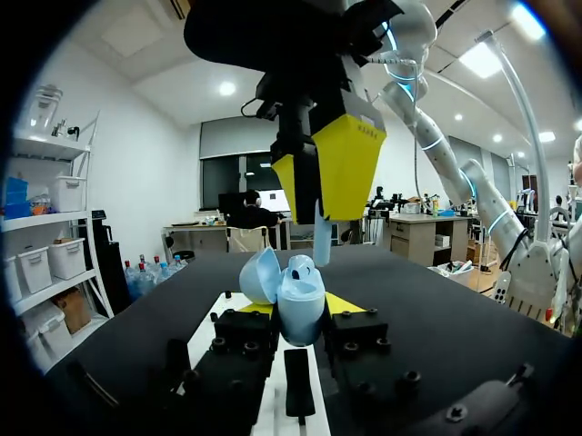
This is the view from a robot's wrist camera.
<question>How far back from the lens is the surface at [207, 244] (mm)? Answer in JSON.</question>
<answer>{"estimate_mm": 2571}</answer>
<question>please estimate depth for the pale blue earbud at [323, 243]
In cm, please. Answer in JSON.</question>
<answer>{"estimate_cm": 8}</answer>
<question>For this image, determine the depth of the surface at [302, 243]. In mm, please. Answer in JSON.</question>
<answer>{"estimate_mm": 2594}</answer>
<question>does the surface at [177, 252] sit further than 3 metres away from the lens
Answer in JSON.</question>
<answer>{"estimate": false}</answer>
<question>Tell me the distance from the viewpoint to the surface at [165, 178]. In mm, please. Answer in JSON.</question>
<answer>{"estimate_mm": 2181}</answer>
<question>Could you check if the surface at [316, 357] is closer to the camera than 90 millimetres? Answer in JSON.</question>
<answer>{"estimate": false}</answer>
